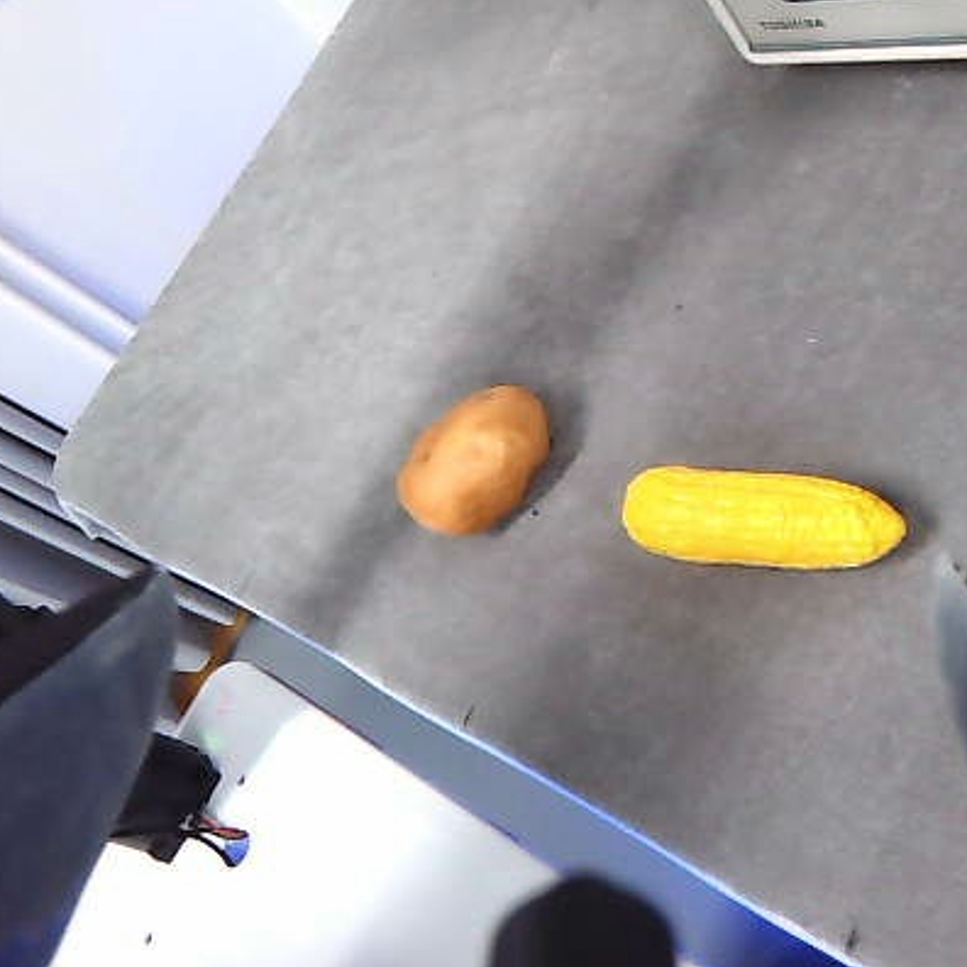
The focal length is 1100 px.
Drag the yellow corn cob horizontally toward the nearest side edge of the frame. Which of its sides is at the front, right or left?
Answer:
Right
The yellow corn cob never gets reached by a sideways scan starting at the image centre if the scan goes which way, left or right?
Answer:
Left
